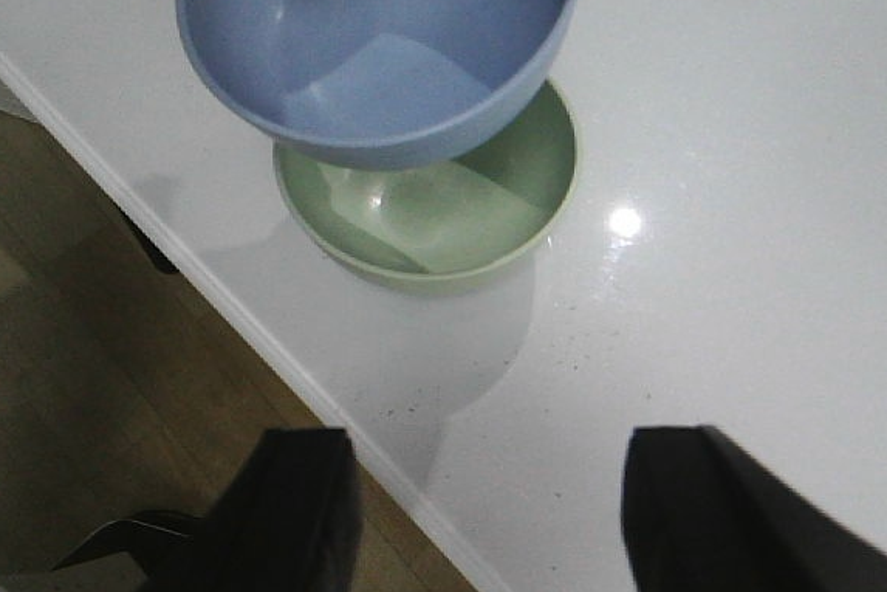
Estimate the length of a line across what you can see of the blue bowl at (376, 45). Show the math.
Actual size ≈ 12.2 cm
Opposite edges: (184, 47), (558, 47)
Size in pixels = 558 - 184 = 374 px
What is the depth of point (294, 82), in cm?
31.1
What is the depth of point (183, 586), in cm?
7.7
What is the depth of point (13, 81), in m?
0.42
